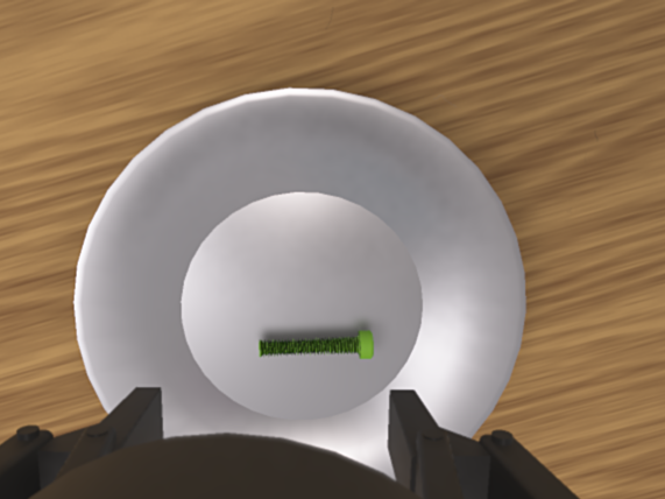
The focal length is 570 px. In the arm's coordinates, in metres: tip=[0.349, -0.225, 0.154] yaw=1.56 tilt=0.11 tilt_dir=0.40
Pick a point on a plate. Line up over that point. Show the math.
Plate: pixel (298, 265)
Where the gripper would land: (280, 305)
Offset right in the image ≈ 0.009 m
Offset up in the image ≈ 0.018 m
Image right, in the arm's axes = (cos(yaw), sin(yaw)) = (cos(1.56), sin(1.56)) = (0.011, 1.000)
Image up, in the arm's axes = (-sin(yaw), cos(yaw)) = (-1.000, 0.011)
Move = offset right × image right + offset up × image up = 0.009 × (0.011, 1.000) + 0.018 × (-1.000, 0.011) = (-0.018, 0.009) m
Goal = tip + move = (0.349, -0.225) + (-0.018, 0.009) = (0.331, -0.216) m
Length of the move = √((-0.018)² + 0.009²) = 0.02012 m
Lined up already (within 0.02 m)? 0.02012 ≥ 0.02, so no
